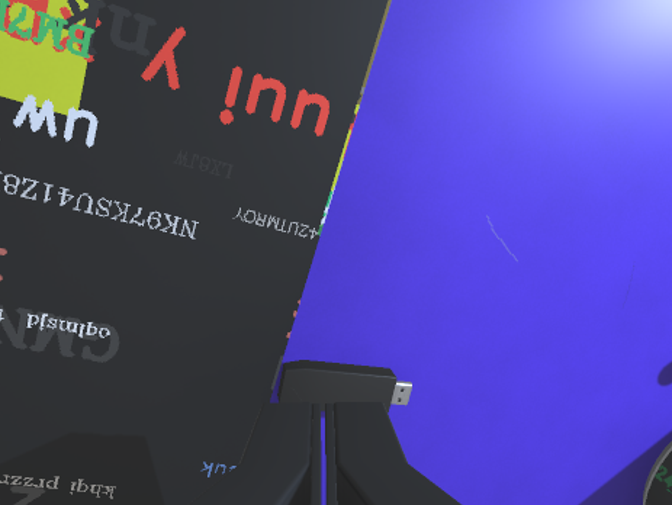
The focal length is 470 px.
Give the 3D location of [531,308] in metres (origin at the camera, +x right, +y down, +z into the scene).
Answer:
(0.067, 0.019, 0.164)

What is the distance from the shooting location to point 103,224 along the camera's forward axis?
0.10m

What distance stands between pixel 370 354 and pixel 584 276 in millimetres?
79

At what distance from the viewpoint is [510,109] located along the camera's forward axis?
144 millimetres

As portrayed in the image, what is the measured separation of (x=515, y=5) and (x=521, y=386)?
4.90 inches

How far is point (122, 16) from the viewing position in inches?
3.65

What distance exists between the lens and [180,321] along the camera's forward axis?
11.0 cm

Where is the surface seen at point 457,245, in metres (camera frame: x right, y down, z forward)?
(0.038, -0.002, 0.151)

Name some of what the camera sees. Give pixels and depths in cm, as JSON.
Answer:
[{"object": "book", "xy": [51, 219], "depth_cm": 9.9}, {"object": "plug", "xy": [340, 383], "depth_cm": 14.6}]

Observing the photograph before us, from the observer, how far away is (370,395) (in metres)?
0.15

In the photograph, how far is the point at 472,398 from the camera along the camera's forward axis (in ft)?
0.55

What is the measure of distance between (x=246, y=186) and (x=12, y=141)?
4.7 centimetres

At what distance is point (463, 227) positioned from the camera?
0.15 metres

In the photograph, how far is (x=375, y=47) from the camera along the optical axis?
10.6 centimetres
